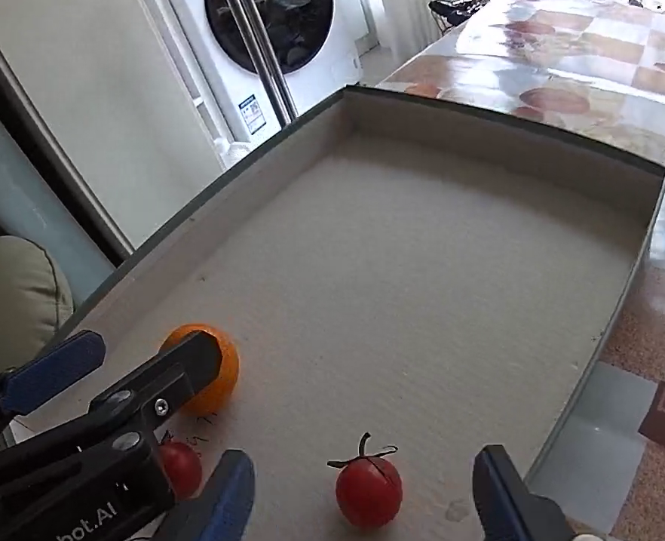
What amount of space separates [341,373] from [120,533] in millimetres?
116

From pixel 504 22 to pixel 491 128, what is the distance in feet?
0.94

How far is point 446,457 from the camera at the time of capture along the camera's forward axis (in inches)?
5.97

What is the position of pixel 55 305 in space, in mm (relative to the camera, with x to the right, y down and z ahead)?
(-309, 27, 450)

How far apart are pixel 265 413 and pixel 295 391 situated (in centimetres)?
1.6

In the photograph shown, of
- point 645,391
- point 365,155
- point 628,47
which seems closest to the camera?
point 645,391

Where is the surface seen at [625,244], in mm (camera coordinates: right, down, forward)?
(141, -18, 193)

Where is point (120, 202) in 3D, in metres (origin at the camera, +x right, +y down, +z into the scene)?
(-0.378, -0.131, 0.764)

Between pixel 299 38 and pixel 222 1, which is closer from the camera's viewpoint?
pixel 222 1

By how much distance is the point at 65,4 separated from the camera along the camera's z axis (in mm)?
555

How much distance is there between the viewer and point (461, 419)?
16.0 centimetres

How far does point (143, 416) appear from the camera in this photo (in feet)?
0.38

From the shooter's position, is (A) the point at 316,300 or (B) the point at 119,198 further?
(B) the point at 119,198

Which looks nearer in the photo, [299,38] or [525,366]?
[525,366]

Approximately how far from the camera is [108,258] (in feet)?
2.71

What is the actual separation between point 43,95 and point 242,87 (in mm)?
718

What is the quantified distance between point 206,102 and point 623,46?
1.09 metres

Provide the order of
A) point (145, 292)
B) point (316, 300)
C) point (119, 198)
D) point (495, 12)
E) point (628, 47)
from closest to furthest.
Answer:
point (316, 300) < point (145, 292) < point (628, 47) < point (495, 12) < point (119, 198)

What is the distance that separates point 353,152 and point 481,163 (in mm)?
84

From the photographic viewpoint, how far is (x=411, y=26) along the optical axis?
1.57 meters

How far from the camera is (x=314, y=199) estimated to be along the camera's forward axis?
275 millimetres

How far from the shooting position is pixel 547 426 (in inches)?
5.83

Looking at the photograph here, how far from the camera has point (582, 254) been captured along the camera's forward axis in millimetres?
196
